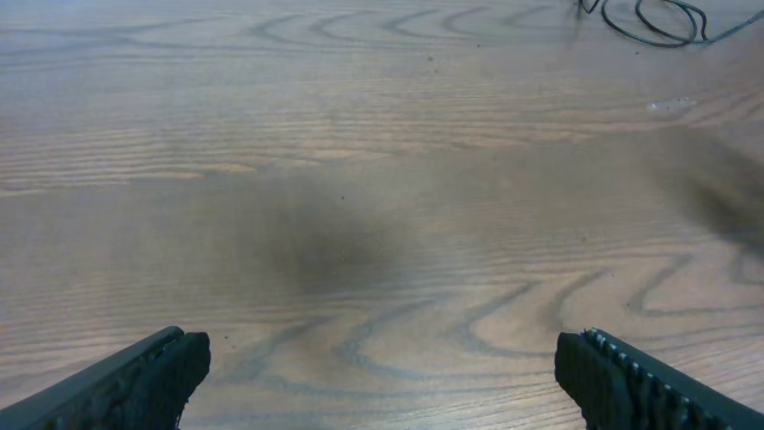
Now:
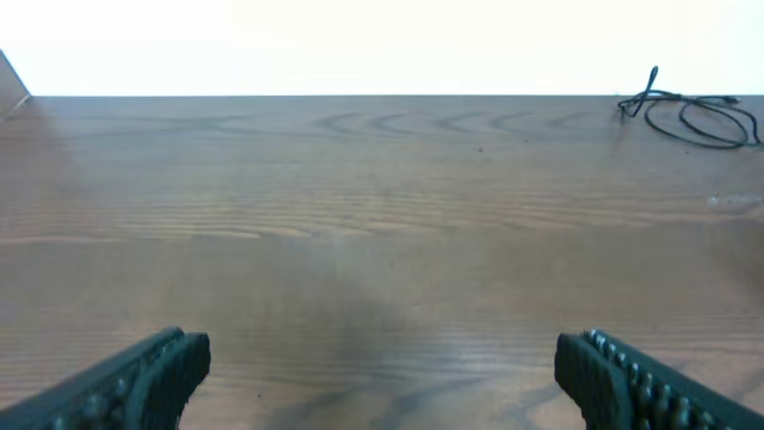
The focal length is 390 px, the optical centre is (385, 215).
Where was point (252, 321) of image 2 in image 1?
[208, 267]
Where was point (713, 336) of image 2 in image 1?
[632, 243]
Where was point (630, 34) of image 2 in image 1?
out of view
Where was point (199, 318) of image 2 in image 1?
[154, 269]
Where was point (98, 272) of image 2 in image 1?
[30, 230]
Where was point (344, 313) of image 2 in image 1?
[299, 250]
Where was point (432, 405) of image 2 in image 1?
[387, 329]
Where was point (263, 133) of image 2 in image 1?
[187, 47]
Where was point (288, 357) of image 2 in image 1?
[249, 299]
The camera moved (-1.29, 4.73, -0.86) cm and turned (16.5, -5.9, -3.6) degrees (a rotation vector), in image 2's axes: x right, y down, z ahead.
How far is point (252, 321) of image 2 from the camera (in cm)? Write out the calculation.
Match in image 1: (208, 267)
Lens distortion: small
Corrected for the turn = (208, 267) rotated by (-16.5, 5.9, 3.6) degrees = (236, 374)
Parallax in y = 374 − 321 = 53 px
Pixels from centre = 374 − 215 = 159 px
Depth = (focal length × move down − pixels from centre × move ahead) ÷ parallax = (390 × 4.73 − 159 × (-0.86)) ÷ 53 = (1844.7 − (-136.74)) ÷ 53 = 1981.44 ÷ 53 = 37.4 cm
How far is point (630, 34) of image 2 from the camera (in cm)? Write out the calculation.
Match in image 1: out of view, so can't triangulate
Depth ≈ 67.2 cm
